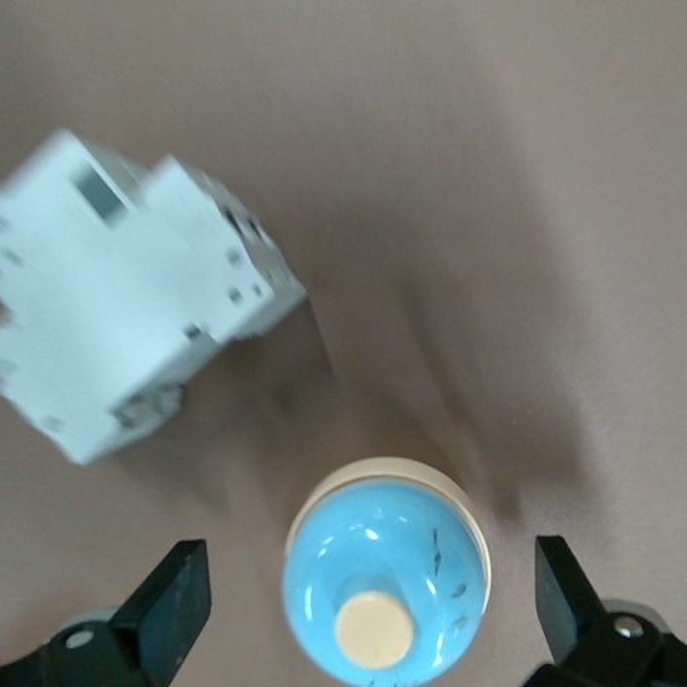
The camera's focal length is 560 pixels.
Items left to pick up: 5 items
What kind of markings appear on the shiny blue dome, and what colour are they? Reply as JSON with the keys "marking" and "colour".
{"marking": "small scuffs or smudges", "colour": "dark"}
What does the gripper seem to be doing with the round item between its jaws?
Getting ready to grasp it
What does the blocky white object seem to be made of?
Hard plastic
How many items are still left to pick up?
5 items
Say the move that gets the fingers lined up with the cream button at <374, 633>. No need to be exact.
2 millimetres to the right, 9 millimetres down.
